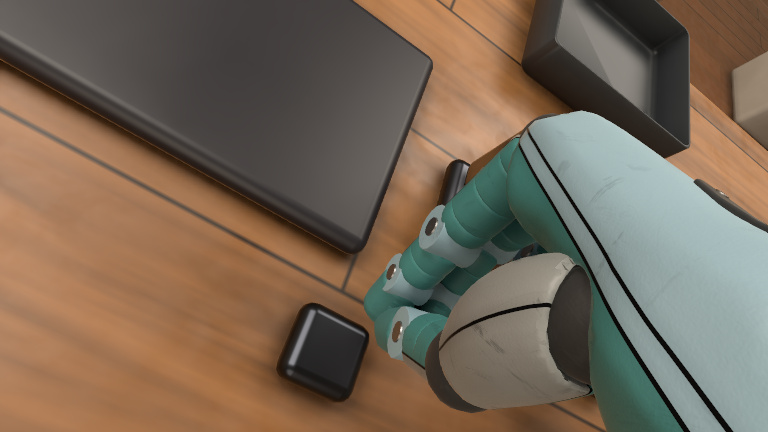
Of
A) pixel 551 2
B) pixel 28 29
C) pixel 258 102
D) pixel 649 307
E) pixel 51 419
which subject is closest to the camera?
pixel 649 307

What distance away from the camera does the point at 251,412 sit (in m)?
0.270

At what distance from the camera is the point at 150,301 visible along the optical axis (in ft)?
0.866

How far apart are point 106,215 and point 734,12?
13.378ft

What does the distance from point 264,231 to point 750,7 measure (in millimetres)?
4309

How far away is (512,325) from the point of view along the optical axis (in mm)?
99

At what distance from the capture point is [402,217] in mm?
360

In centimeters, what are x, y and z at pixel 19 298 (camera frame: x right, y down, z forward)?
(-16.4, 3.7, 23.7)

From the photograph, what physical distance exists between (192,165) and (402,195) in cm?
14.2

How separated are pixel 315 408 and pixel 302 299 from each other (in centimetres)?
6.0

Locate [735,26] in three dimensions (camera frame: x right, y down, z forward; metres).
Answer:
(2.175, -1.173, 3.263)

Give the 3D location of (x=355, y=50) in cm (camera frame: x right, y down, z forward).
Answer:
(-2.0, -11.4, 36.5)

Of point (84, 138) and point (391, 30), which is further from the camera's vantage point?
point (391, 30)

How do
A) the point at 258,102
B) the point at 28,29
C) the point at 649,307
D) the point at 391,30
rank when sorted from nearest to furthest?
1. the point at 649,307
2. the point at 28,29
3. the point at 258,102
4. the point at 391,30

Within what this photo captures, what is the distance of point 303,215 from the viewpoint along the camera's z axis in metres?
0.305

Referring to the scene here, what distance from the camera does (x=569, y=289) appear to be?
0.313ft

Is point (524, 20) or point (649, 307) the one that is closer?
point (649, 307)

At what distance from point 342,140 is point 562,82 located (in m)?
0.247

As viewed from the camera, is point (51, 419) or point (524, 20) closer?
point (51, 419)

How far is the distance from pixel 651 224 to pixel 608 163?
2.2cm

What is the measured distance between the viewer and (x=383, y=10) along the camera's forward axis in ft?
1.374

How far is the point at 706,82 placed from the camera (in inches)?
109.63

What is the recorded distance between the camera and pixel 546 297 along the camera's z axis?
0.096 m
